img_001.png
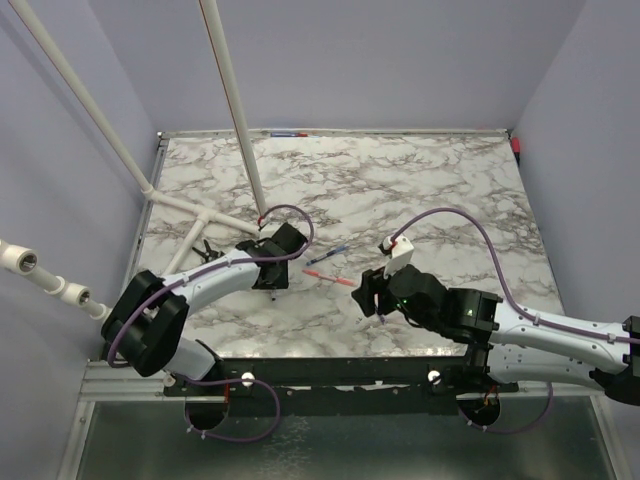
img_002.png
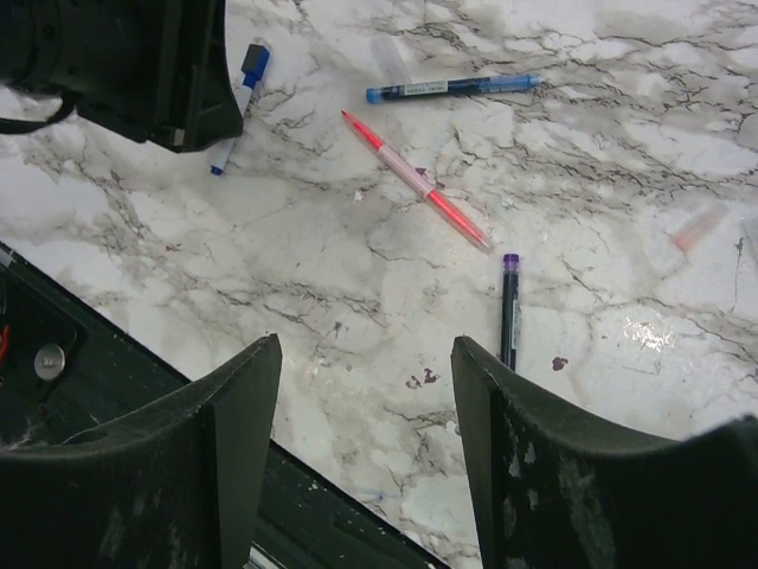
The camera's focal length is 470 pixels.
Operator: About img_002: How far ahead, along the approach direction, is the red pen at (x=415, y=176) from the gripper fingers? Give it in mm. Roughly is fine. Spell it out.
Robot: One hundred seventy-three millimetres
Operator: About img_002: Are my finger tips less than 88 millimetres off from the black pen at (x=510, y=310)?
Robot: No
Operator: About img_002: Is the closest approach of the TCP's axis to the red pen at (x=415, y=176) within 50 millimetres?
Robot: No
